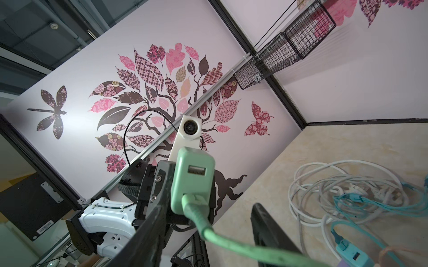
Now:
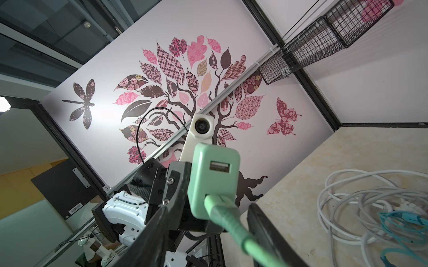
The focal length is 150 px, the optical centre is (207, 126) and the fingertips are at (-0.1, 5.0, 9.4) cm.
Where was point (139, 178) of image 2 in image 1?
[128, 178]
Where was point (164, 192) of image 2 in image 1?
[152, 189]
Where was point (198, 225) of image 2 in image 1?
[182, 219]
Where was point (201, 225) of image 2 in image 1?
[185, 219]
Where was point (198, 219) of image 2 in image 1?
[177, 214]
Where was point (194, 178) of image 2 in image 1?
[175, 179]
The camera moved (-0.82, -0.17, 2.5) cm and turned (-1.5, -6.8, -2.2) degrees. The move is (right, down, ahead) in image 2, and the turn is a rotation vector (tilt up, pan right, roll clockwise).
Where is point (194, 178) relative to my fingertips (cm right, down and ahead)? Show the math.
In image 1: (175, 179)
Lens distortion: small
Without the rotation = (175, 179) rotated by (1.5, 6.8, 2.2) degrees = (192, 173)
Disparity in y = 173 - 178 = -5 px, too small to triangulate
Depth ~ 8.9 cm
Right of the camera ~ -0.8 cm
Down from the camera ~ 2.9 cm
Offset = (right, down, depth) - fingertips = (-0.8, 2.9, 8.9) - (-0.1, 5.0, 9.4) = (-0.7, -2.1, -0.5) cm
Between the fingers? no
